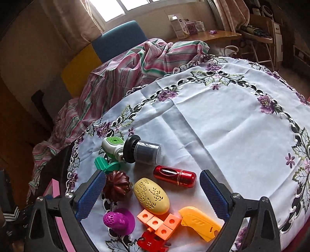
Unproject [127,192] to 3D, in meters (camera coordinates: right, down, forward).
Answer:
(-0.045, 0.103, 0.195)

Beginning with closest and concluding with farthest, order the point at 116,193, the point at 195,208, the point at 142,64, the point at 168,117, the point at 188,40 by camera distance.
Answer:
the point at 195,208
the point at 116,193
the point at 168,117
the point at 142,64
the point at 188,40

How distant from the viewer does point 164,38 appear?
2.669 feet

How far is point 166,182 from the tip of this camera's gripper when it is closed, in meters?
0.074

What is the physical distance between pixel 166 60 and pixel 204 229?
0.507m

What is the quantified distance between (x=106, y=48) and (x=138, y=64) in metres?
0.459

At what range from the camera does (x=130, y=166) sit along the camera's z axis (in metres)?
0.251

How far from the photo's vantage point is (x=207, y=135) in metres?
0.214

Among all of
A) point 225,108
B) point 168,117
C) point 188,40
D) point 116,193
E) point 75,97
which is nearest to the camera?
point 116,193

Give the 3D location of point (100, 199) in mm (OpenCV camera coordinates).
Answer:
(-120, 147, 225)

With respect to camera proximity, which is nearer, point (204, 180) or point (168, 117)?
point (204, 180)

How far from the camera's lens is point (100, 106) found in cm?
57.7

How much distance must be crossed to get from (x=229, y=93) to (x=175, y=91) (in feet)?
0.524

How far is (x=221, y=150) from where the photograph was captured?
7.23 inches

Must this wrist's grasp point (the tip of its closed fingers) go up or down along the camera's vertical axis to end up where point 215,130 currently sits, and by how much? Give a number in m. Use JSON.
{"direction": "up", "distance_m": 0.046}

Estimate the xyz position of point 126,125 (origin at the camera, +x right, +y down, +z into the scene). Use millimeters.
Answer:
(-72, -28, 335)

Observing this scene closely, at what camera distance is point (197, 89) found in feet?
0.986

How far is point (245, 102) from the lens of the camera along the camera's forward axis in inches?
8.29

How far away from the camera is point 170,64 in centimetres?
39.8

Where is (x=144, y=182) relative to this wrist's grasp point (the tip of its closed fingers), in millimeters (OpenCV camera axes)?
(-15, 43, 63)

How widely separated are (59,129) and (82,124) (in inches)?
10.29

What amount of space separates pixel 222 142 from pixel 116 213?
0.742ft

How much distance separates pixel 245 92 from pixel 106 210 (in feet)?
1.418

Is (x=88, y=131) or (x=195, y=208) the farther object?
(x=88, y=131)

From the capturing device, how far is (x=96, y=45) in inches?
24.52

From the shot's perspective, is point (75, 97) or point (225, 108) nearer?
point (225, 108)

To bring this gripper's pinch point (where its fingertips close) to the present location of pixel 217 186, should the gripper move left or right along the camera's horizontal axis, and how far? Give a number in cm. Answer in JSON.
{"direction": "right", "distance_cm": 5.1}
